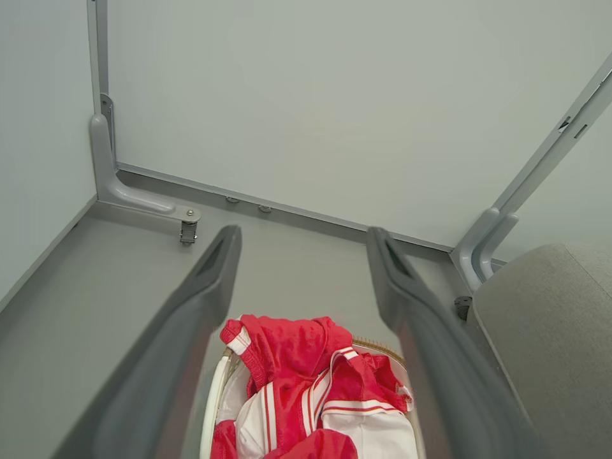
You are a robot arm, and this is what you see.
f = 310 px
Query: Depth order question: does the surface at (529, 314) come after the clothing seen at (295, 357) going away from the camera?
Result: Yes
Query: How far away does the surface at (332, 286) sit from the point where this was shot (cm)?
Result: About 75.1 cm
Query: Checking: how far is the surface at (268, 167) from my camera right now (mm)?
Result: About 729 mm
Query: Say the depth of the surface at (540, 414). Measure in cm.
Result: About 49.1 cm
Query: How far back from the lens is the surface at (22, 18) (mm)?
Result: About 312 mm
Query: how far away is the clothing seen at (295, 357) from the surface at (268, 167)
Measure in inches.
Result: About 17.3 in
